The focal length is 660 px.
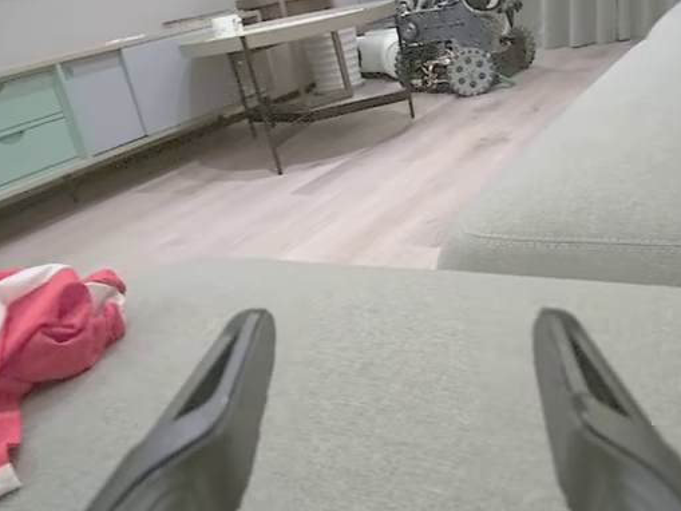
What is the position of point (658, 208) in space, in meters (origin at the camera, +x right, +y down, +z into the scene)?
(0.275, -0.041, 0.550)

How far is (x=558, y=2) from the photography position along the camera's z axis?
11.383 ft

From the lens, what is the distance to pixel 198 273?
0.583m

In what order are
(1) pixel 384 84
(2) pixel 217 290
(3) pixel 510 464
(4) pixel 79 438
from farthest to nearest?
(1) pixel 384 84 → (2) pixel 217 290 → (4) pixel 79 438 → (3) pixel 510 464

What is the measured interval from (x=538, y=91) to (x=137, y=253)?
170.8 cm

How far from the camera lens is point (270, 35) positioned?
85.26 inches

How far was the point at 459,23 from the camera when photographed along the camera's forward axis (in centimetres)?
293.5

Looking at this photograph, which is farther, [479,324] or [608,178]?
[608,178]

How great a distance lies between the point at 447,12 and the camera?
2.962 metres

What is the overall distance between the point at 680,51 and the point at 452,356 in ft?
3.053

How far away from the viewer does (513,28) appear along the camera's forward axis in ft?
9.977

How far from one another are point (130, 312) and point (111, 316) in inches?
2.27

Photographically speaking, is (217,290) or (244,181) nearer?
(217,290)

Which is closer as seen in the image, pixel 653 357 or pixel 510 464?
pixel 510 464

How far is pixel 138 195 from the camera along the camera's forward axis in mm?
2385

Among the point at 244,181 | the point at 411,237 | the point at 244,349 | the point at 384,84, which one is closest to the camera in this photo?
the point at 244,349

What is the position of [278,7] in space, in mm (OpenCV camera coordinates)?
(-268, -1109, 3024)

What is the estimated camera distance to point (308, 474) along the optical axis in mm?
288

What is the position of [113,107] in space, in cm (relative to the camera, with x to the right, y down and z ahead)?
(-79.5, -51.9, 242.1)

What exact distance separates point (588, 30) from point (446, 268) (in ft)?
10.730

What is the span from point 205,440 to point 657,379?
26.4 cm

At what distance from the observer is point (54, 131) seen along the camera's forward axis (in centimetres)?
227.0

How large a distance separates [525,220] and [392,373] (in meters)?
0.315
